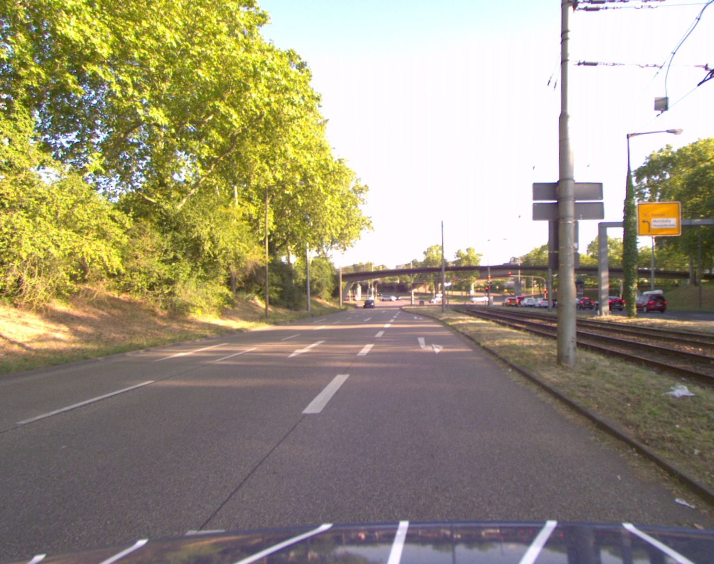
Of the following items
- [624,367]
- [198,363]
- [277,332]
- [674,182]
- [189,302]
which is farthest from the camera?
[674,182]

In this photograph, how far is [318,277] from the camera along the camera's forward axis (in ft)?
210

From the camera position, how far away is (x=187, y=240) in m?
27.1

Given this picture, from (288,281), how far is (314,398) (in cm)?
3771

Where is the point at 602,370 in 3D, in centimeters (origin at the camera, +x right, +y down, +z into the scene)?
(482, 173, 796)

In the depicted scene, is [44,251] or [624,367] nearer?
[624,367]

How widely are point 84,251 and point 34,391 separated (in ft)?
24.8

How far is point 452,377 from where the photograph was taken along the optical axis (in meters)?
8.74

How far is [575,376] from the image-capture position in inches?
293

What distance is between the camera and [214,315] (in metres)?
28.1

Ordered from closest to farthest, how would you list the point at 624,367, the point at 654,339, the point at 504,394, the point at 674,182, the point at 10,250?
1. the point at 504,394
2. the point at 624,367
3. the point at 654,339
4. the point at 10,250
5. the point at 674,182

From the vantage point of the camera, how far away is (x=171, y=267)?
2670 cm

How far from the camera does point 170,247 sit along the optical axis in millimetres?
26465

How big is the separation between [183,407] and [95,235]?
1315cm

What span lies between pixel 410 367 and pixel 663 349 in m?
7.81

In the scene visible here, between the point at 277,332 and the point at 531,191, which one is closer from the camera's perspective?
the point at 531,191

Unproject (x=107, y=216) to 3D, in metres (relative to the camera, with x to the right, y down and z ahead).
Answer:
(-9.70, -2.55, 18.67)

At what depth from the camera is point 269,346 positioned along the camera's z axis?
16763 millimetres

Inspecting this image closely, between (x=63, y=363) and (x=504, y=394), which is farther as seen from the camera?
(x=63, y=363)

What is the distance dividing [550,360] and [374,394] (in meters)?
4.28

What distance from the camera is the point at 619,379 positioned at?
7173mm

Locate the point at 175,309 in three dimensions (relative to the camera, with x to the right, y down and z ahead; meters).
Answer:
(-9.63, 1.55, 24.81)

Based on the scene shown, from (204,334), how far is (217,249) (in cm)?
651
